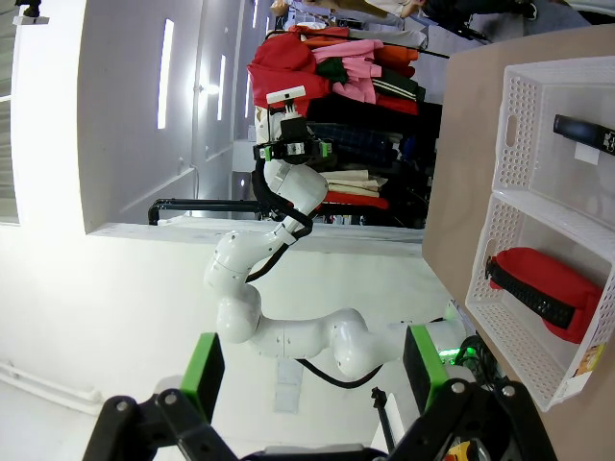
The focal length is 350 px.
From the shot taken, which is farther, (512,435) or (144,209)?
(144,209)

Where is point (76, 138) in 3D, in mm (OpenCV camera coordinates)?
(-1381, -579, 1668)

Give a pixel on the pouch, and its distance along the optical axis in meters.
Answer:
(543,289), 0.357 meters

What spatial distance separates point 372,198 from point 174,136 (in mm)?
2290

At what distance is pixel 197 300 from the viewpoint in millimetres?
2008

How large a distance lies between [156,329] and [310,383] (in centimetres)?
117.6

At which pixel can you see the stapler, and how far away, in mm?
(586, 130), 326 mm

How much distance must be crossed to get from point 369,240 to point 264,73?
1.113m

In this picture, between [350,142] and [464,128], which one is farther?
[350,142]

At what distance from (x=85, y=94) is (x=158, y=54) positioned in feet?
3.714

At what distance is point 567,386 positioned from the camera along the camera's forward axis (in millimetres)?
314

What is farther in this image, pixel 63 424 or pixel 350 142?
pixel 63 424

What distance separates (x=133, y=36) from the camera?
2.049m

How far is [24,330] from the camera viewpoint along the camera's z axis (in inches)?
84.55

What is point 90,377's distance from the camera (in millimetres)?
2281

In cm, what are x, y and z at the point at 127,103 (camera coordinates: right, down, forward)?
(-136.8, -99.7, 221.2)

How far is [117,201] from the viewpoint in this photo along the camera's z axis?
229.3 cm

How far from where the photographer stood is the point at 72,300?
80.00 inches

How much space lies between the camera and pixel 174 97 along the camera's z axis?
3.077 metres
